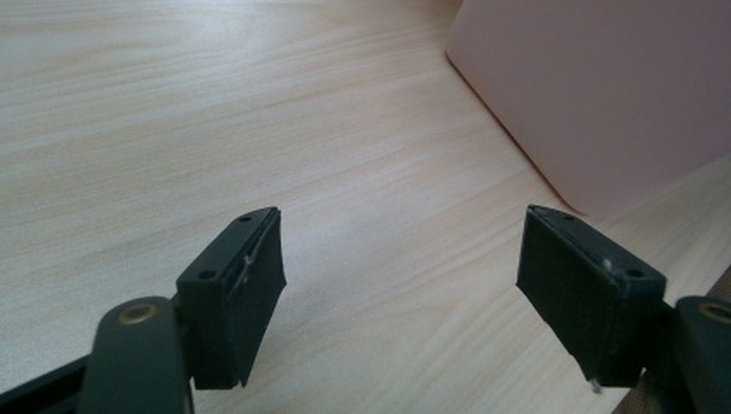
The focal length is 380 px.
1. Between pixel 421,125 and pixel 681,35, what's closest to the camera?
pixel 681,35
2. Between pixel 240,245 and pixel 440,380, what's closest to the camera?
pixel 240,245
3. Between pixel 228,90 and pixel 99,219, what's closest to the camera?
pixel 99,219
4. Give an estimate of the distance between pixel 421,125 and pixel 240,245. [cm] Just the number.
15.6
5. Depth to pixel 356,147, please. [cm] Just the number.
18.9
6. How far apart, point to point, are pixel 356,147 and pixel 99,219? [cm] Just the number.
11.3
